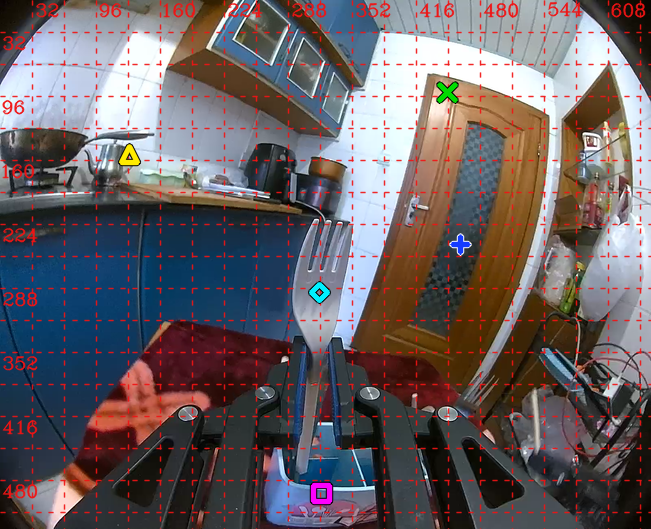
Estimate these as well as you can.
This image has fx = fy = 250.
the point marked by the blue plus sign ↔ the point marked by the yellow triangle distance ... 163.7 centimetres
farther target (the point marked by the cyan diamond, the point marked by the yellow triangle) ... The point marked by the yellow triangle
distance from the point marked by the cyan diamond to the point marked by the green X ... 165.6 centimetres
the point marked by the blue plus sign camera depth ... 124.2 centimetres
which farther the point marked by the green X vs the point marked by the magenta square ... The point marked by the green X
